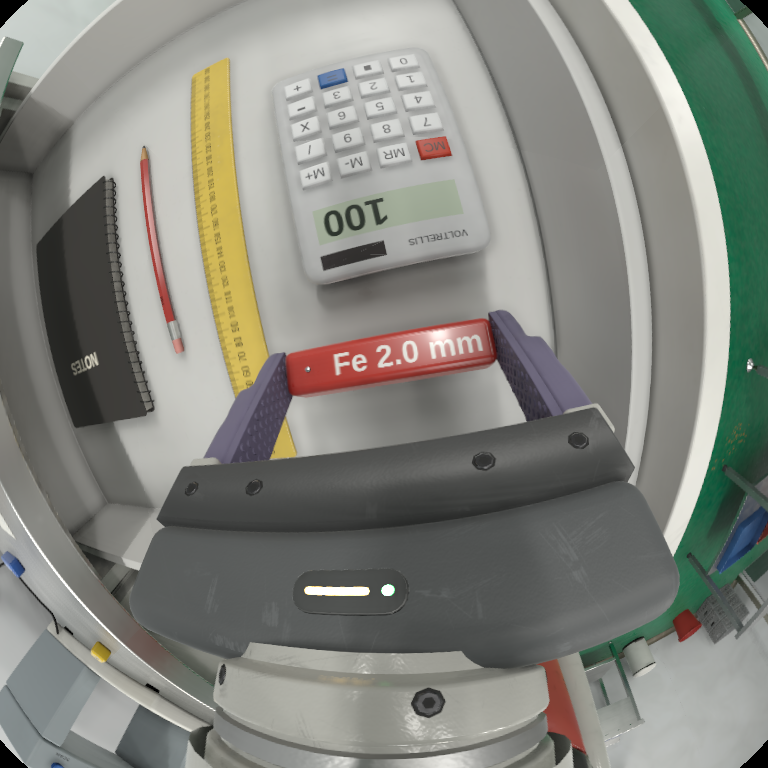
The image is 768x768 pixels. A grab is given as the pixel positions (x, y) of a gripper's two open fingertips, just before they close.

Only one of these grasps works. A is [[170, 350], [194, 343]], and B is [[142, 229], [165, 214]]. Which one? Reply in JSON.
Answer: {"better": "B", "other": "off_balance"}

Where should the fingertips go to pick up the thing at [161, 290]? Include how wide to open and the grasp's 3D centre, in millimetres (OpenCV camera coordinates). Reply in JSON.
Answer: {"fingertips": [[133, 240], [178, 214]], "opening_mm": 51, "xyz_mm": [-167, -114, 167]}

